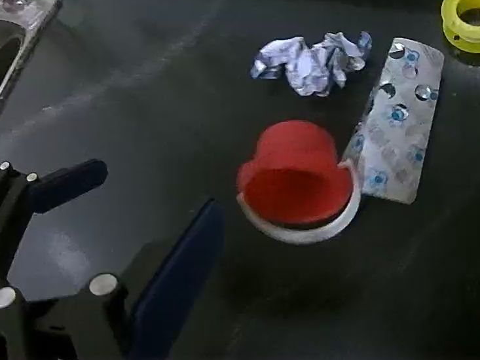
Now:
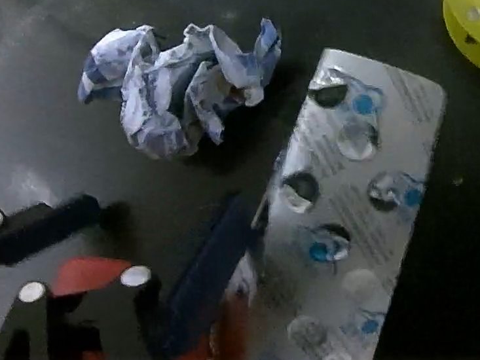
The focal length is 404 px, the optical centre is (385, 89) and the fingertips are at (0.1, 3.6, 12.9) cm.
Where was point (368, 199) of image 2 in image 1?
[415, 95]
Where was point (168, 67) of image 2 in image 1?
[324, 48]
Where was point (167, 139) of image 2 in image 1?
[322, 79]
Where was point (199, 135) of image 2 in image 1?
[331, 82]
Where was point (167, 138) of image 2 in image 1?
[322, 78]
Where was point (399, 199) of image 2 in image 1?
[428, 96]
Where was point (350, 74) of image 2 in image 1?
[404, 46]
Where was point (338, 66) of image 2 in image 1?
[399, 43]
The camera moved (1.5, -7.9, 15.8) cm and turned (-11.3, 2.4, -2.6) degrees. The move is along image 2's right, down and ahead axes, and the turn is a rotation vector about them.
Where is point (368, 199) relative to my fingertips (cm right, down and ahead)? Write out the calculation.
Match in image 1: (415, 95)
Lens distortion: small
Corrected for the turn = (415, 95) rotated by (11.3, -2.4, 2.6) degrees = (400, 16)
Disparity in y = 16 - 199 = -183 px
Pixels from centre = 16 - 89 = -73 px
Depth = (focal length * move down - pixels from centre * move ahead) / disparity = (404 * (-7.9) - (-73) * 15.8) / (-183) = (-3191.6 - (-1153.4)) / (-183) = -2038.2 / (-183) = 11.1 cm
Right of the camera = (x - centre x) * depth / focal length = (368 - 385) * 11.1 / 404 = -0.5 cm
Down from the camera = (y - centre y) * depth / focal length = (199 - 89) * 11.1 / 404 = 3.0 cm
Offset = (right, down, depth) - fingertips = (-0.5, 3.0, 11.1) - (0.1, 3.6, 12.9) = (-0.6, -0.6, -1.8) cm
Would the fingertips close on that exact spot? yes
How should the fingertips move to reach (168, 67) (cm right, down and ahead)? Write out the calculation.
Match in image 1: (324, 48)
Lens distortion: too large to triangulate
Depth: about 11.4 cm
Right of the camera: about -6.8 cm
Down from the camera: about -0.7 cm
Offset = (right, down, depth) - fingertips = (-6.8, -0.7, 11.4) - (0.1, 3.6, 12.9) = (-6.9, -4.3, -1.5) cm
Would the fingertips close on that exact spot? no
